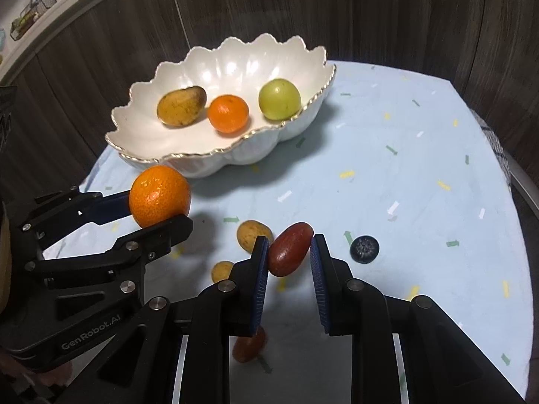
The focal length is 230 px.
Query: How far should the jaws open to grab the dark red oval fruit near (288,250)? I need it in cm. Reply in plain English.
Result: The dark red oval fruit near (288,250) is roughly 1.8 cm across.
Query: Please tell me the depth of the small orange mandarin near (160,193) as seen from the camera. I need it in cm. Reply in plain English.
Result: The small orange mandarin near (160,193) appears at a camera distance of 12.3 cm.
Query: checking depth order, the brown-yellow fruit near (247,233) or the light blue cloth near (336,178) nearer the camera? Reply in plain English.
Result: When the brown-yellow fruit near (247,233) and the light blue cloth near (336,178) are compared by distance to the camera, the closer is the brown-yellow fruit.
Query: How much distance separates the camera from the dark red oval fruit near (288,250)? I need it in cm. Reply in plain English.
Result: The dark red oval fruit near (288,250) has a depth from the camera of 11.0 cm.
